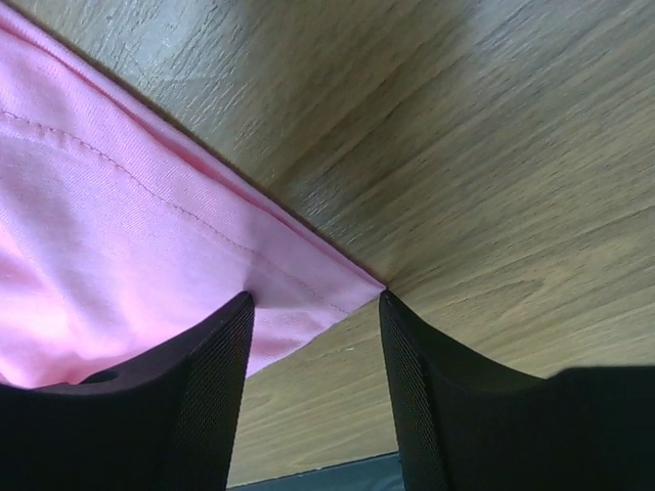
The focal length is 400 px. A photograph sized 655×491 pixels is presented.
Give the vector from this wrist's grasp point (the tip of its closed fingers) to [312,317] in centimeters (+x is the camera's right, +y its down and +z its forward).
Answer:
(-0.1, 0.8, 1.1)

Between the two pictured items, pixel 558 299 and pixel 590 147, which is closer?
pixel 590 147

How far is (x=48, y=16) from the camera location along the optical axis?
85mm

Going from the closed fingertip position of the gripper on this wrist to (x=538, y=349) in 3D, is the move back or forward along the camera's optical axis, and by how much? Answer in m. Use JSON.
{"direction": "forward", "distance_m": 0.020}

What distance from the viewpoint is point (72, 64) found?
9.1cm

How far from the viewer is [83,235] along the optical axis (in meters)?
0.13

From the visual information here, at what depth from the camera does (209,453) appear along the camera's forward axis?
95 millimetres

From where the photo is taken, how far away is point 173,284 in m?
0.15

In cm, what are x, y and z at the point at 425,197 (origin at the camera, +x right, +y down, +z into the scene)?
(2.7, -1.4, 11.4)

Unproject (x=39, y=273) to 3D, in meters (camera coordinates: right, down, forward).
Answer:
(-0.102, 0.009, 0.140)

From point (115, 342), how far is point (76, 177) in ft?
0.28

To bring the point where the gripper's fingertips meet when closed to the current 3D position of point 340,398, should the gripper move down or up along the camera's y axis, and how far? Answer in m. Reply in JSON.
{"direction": "down", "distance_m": 0.062}

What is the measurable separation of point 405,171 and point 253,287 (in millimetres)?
72

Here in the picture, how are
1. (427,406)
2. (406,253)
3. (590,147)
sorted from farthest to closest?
1. (406,253)
2. (590,147)
3. (427,406)

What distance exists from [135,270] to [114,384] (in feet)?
0.26

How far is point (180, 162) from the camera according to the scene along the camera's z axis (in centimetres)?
10.8

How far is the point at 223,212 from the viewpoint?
0.392ft

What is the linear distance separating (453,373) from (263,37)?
0.258 ft

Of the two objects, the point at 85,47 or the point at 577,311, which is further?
the point at 577,311

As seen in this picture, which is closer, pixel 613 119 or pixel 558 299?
pixel 613 119

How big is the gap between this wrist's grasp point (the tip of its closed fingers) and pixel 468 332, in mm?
65

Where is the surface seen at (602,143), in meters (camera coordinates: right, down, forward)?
(0.067, -0.026, 0.099)

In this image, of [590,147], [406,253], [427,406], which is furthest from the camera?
[406,253]

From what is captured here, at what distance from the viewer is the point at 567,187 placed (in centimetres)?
10.9

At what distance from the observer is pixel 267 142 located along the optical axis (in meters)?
0.10

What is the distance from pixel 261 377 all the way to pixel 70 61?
15.9 cm
